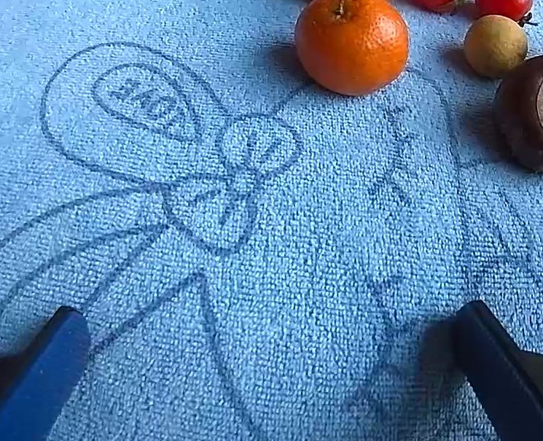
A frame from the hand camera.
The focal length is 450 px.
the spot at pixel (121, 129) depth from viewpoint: 14.1 cm
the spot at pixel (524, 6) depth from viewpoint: 15.7 cm
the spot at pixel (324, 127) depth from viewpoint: 14.4 cm
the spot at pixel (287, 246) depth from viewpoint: 12.2 cm
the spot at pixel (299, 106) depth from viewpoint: 14.8 cm
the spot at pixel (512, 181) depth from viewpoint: 13.3 cm
